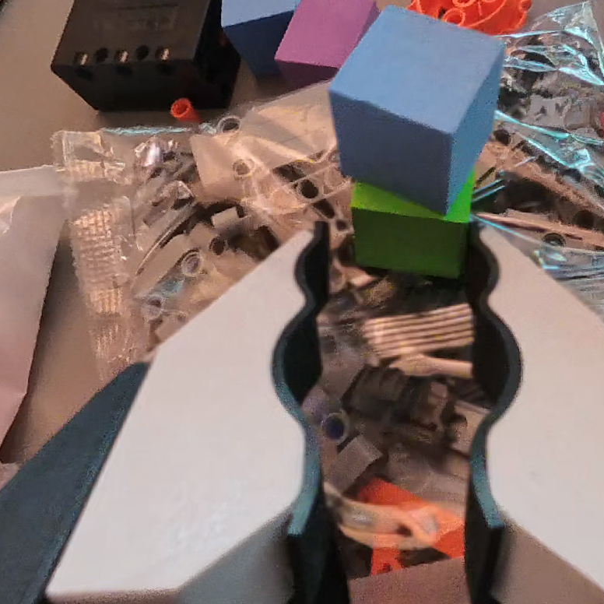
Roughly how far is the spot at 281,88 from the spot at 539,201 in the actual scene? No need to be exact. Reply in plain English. They're about 11 cm apart.
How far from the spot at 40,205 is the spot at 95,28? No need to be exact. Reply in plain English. It's about 7 cm.
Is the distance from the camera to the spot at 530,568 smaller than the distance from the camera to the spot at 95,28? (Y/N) Y.
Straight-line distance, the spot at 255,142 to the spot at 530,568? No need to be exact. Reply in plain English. approx 14 cm
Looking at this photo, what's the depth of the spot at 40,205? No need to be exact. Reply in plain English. Approximately 21 cm.
